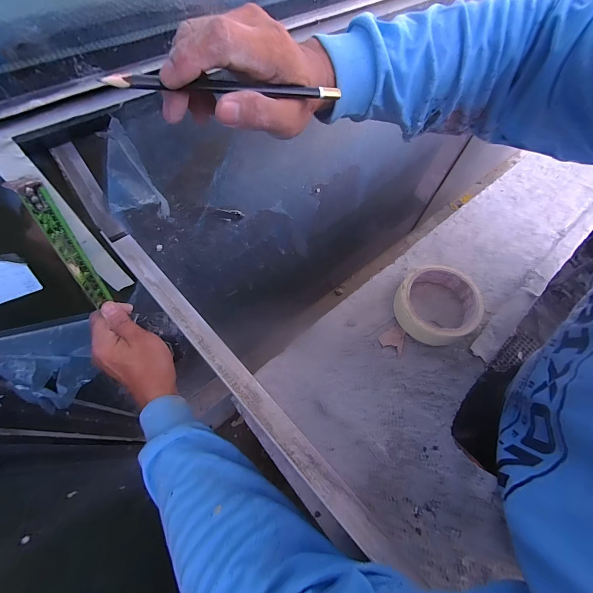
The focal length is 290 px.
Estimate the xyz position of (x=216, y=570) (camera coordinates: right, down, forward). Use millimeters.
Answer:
(-59, 203, 217)

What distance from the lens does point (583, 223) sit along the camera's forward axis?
426 mm

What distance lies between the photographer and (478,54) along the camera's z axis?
0.26m

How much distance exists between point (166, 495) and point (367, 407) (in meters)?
0.20

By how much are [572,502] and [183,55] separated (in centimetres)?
36.1

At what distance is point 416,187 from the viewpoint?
1848mm

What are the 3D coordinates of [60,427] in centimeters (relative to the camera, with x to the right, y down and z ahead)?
(-45.4, 25.2, 56.5)

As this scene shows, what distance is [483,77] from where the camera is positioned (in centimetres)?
26.9

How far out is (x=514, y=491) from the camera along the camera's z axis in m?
0.23

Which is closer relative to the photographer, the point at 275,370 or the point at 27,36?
the point at 27,36

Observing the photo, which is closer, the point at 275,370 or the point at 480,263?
the point at 275,370

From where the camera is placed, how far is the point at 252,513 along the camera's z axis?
0.26m

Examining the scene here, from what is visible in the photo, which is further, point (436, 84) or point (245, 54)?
point (436, 84)

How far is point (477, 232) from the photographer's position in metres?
0.41

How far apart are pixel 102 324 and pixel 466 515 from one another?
16.12 inches

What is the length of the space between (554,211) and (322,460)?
0.48m

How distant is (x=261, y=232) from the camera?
0.56 meters

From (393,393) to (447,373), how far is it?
0.214 feet

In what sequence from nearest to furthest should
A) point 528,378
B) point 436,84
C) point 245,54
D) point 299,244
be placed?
point 245,54 → point 436,84 → point 528,378 → point 299,244

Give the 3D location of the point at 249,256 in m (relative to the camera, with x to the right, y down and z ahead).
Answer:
(-0.095, -0.081, 0.593)

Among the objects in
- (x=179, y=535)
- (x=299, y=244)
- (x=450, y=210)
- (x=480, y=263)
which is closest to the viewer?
(x=179, y=535)

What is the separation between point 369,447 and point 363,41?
35.2 cm

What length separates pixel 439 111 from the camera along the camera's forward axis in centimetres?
29.5
